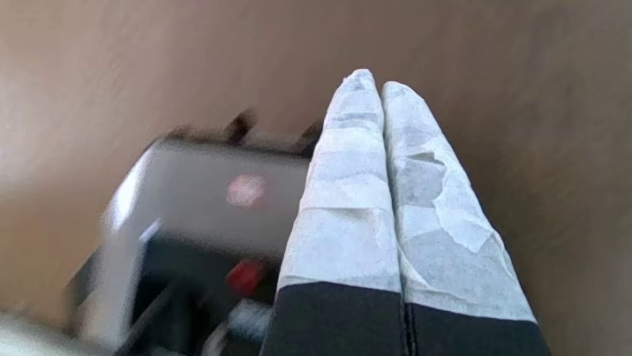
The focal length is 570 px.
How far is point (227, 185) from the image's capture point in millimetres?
563

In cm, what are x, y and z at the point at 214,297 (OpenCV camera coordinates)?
(-10.7, 12.4, 61.7)

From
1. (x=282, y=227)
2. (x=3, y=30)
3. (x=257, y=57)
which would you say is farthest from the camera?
(x=3, y=30)

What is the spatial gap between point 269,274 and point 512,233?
0.993ft

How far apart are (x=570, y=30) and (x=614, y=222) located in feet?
0.708

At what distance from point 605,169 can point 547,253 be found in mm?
119

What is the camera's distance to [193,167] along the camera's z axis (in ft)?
1.902

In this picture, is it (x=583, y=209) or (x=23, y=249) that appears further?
(x=23, y=249)

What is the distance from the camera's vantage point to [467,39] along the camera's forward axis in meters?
0.659

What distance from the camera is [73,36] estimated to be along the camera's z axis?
0.981 meters

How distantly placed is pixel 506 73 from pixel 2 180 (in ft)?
3.348

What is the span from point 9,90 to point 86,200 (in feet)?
0.911

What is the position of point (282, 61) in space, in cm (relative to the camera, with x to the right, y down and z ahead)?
(-4.6, -16.4, 78.8)

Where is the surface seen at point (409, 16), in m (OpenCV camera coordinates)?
(0.115, -0.200, 0.687)

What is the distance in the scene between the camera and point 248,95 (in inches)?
32.65

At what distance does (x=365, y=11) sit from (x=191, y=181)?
0.315 meters

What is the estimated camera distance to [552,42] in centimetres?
61.6

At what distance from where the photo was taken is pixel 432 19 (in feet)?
2.210

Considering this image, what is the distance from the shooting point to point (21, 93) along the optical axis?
1085 mm

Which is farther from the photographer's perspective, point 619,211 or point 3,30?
point 3,30

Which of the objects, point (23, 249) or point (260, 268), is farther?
point (23, 249)

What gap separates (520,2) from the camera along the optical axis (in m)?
0.621

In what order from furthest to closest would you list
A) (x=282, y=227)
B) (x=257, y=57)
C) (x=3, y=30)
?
(x=3, y=30)
(x=257, y=57)
(x=282, y=227)
